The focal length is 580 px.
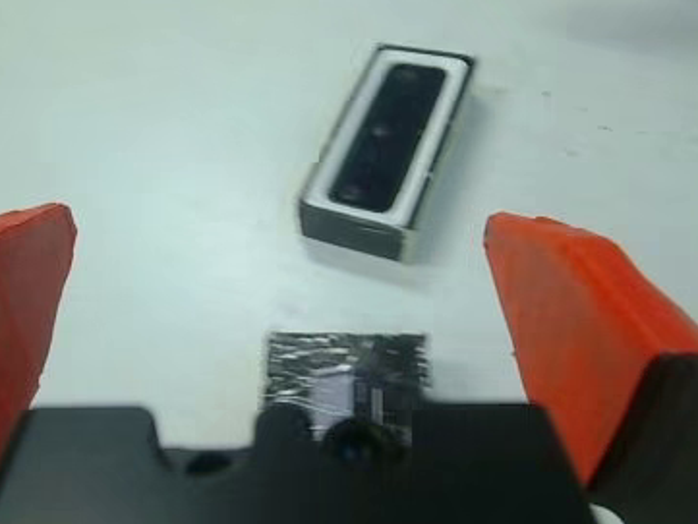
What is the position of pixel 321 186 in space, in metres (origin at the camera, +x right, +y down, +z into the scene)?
(-0.011, -0.031, 0.241)

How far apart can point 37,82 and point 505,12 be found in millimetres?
271

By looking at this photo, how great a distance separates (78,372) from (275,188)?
0.12 metres

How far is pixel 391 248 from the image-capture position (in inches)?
9.30

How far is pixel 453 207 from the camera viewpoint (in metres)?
0.26

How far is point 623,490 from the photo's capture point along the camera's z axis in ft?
0.29

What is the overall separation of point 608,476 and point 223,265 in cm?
18.5

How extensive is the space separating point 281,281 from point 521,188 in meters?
0.11

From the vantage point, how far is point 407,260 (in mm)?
241

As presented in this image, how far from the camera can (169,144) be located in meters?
0.29

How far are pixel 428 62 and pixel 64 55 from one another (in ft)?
0.73

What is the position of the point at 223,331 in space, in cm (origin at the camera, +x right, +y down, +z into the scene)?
(-5.0, 2.8, 22.9)

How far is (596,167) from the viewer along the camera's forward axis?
0.880 ft

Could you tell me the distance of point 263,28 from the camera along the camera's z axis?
34.3cm

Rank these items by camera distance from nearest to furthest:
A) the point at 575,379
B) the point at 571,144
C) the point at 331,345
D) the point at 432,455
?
the point at 432,455, the point at 575,379, the point at 331,345, the point at 571,144

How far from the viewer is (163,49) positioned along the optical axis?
0.34m

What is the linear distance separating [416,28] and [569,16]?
80mm

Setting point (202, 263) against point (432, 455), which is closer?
point (432, 455)

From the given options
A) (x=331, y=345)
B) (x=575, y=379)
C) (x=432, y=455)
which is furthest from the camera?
(x=331, y=345)

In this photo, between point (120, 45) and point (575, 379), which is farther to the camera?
point (120, 45)

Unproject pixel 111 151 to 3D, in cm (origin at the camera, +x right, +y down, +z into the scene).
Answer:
(-12.3, -5.7, 29.2)

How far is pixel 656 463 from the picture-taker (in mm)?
82

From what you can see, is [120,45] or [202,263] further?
[120,45]
